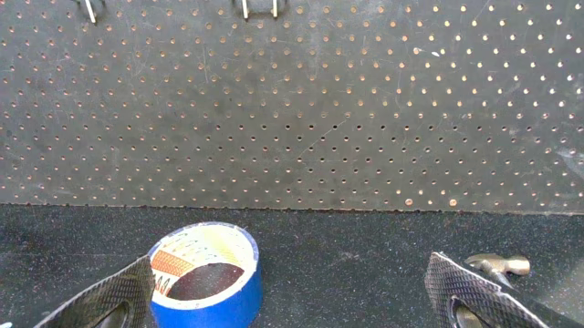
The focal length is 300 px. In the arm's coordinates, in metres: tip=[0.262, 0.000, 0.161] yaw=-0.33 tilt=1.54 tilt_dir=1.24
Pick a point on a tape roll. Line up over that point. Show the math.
Tape roll: pixel (205, 244)
Spot straight below the gripper: below the picture
Error right in the picture: about -0.084 m
Error up in the picture: about 0.133 m
Picture right, in the arm's axes = (cos(yaw), sin(yaw)) = (cos(-0.33), sin(-0.33)) = (0.946, -0.324)
Picture up, in the arm's axes = (-sin(yaw), cos(yaw)) = (0.324, 0.946)
Move = error right * picture right + error up * picture up = -0.084 * (0.946, -0.324) + 0.133 * (0.324, 0.946) = (-0.036, 0.153) m
Goal = tip + move = (0.262, 0.000) + (-0.036, 0.153) = (0.226, 0.153) m
Length of the move = sqrt((-0.036)^2 + 0.153^2) = 0.157 m
Lined up before the move (within 0.02 m)? 0.157 >= 0.02, so no
